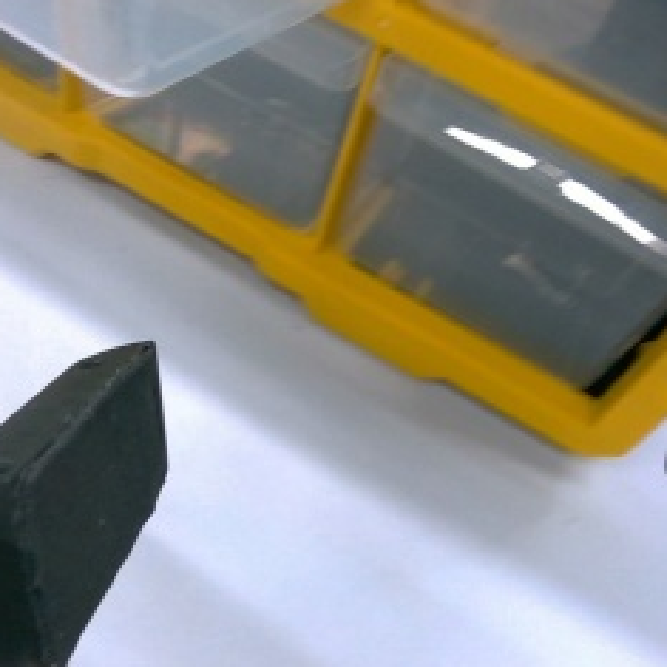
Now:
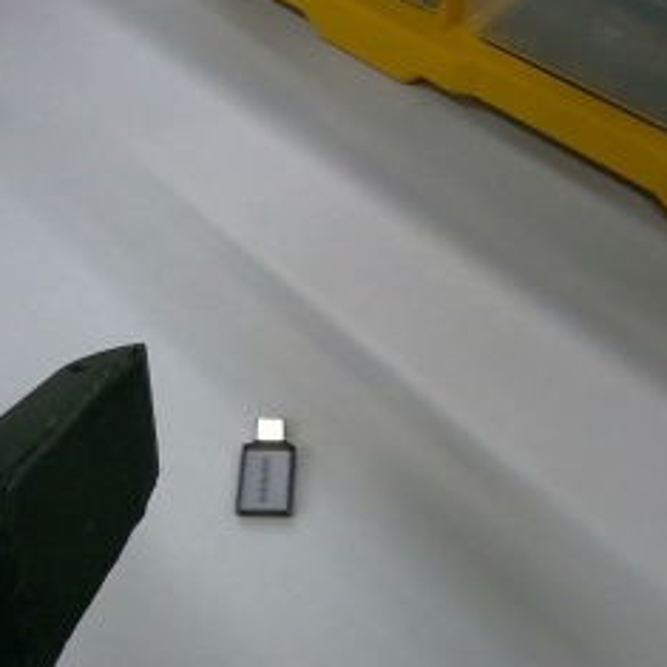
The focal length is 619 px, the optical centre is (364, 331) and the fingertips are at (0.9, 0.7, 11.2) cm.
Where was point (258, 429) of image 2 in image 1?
out of view
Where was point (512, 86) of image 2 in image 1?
[129, 167]
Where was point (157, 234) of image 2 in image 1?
out of view
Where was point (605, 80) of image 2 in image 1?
[204, 167]
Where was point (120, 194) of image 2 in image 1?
out of view
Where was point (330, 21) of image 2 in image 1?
out of view
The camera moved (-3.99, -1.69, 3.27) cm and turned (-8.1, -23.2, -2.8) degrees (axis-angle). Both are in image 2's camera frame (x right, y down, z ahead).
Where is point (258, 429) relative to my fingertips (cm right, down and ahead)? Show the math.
Same point in image 1: out of view, so can't triangulate
Depth ≈ 16.9 cm
Right of the camera = (x - centre x) * depth / focal length = (258 - 364) * 16.9 / 619 = -2.9 cm
Down from the camera = (y - centre y) * depth / focal length = (429 - 331) * 16.9 / 619 = 2.7 cm
From the fingertips = (right, down, depth) - fingertips = (-2.9, 2.7, 16.9) - (0.9, 0.7, 11.2) = (-3.8, 2.0, 5.7) cm
Between the fingers? no
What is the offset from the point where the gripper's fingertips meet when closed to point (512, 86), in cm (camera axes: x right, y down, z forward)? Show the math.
Same point in image 1: (129, 167)
Lens distortion: small
With the camera's turn undone = (129, 167) rotated by (8.1, 23.2, 2.8) degrees = (396, 77)
Shift in x = 396 - 512 = -116 px
Pixels from centre = 396 - 364 = 32 px
Depth = (focal length * move right - pixels from centre * move ahead) / shift = (619 * (-3.99) - 32 * 3.27) / (-116) = (-2469.81 - 104.64) / (-116) = -2574.45 / (-116) = 22.2 cm
Right of the camera = (x - centre x) * depth / focal length = (512 - 364) * 22.2 / 619 = 5.3 cm
Down from the camera = (y - centre y) * depth / focal length = (86 - 331) * 22.2 / 619 = -8.8 cm
From the fingertips = (right, down, depth) - fingertips = (5.3, -8.8, 22.2) - (0.9, 0.7, 11.2) = (4.4, -9.5, 11.0) cm
Between the fingers? no
